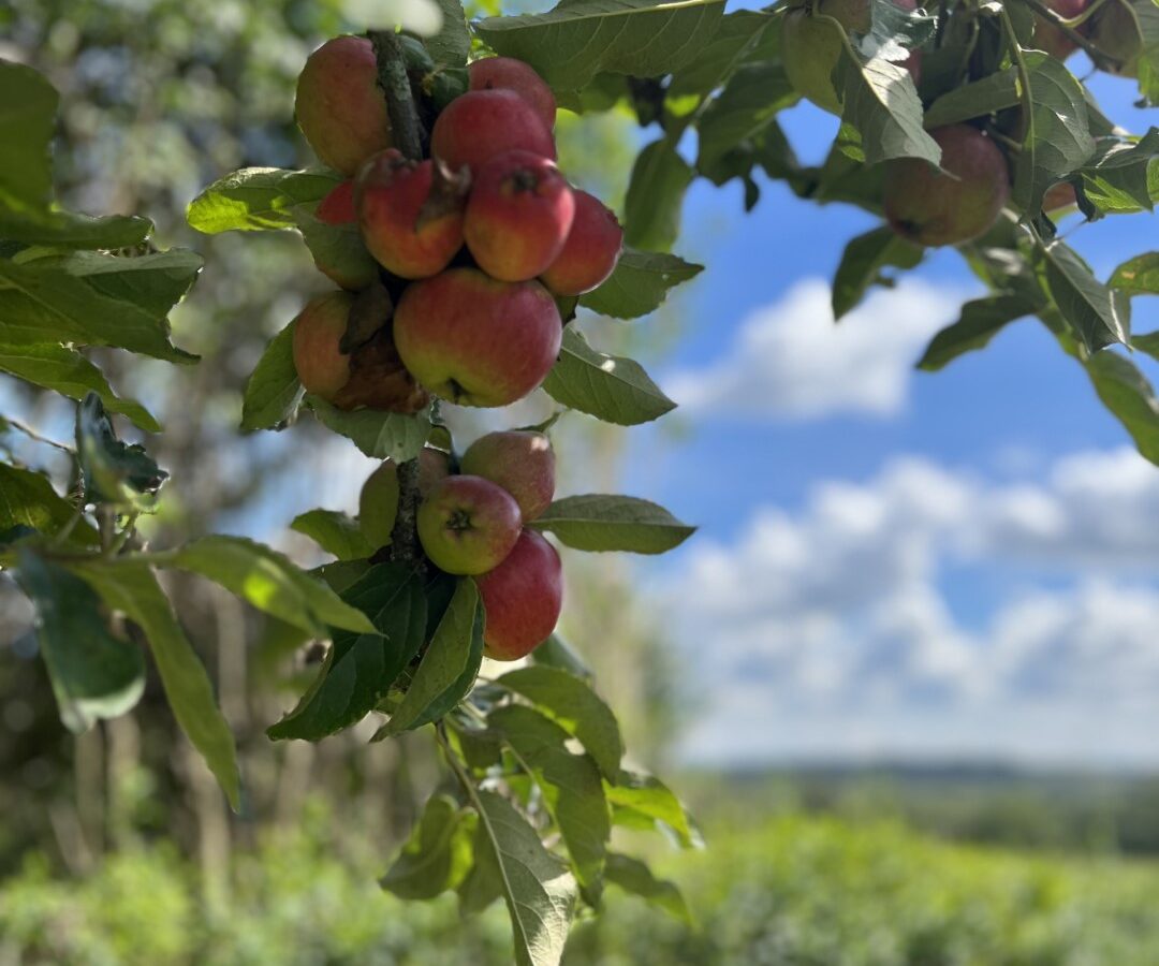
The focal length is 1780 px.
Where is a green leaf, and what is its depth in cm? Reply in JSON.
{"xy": [171, 662], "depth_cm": 59.7}
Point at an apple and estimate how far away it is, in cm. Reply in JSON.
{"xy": [478, 336], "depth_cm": 62.9}
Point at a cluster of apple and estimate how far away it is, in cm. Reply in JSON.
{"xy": [443, 239], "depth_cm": 62.8}
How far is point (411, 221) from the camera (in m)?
0.62
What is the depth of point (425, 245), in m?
0.63
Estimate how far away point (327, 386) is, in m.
0.66
